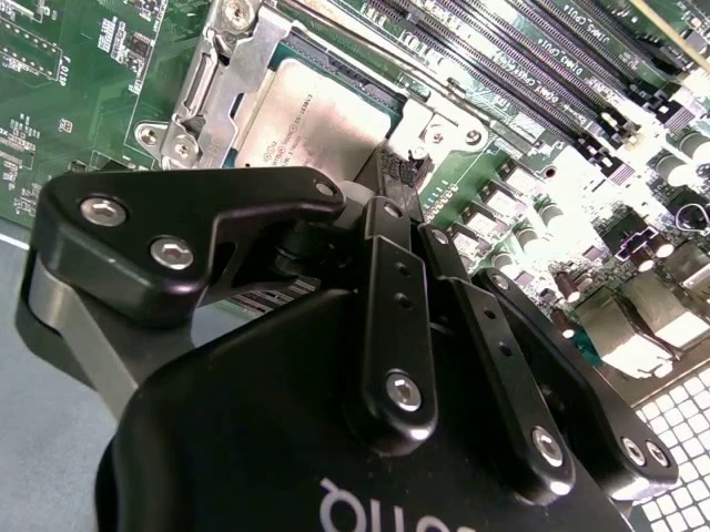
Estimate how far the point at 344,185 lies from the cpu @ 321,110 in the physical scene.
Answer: 24 mm.
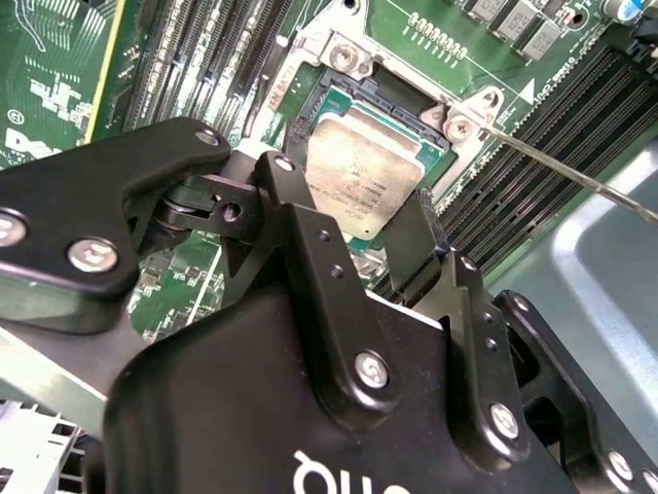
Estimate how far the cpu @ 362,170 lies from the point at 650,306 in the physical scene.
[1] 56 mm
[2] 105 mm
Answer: [2]
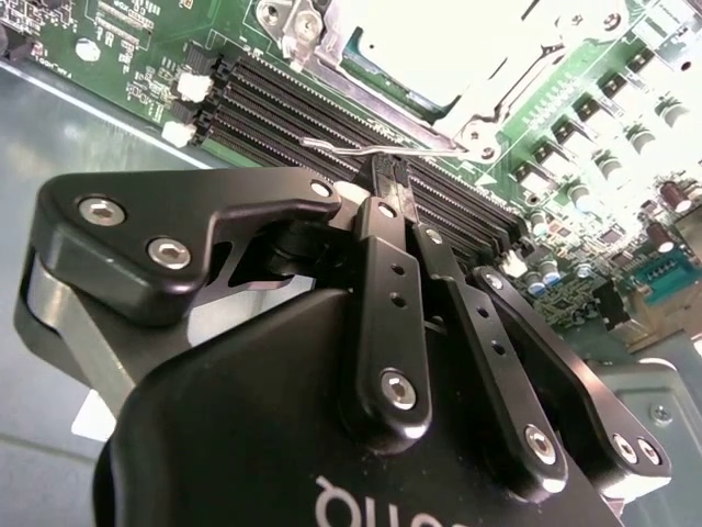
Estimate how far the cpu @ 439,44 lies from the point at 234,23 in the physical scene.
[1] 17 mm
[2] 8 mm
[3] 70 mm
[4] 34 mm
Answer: [3]
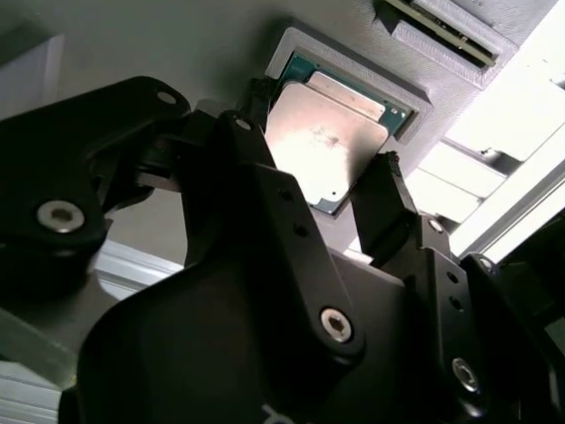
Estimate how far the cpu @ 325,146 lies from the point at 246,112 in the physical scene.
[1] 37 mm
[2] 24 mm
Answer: [1]
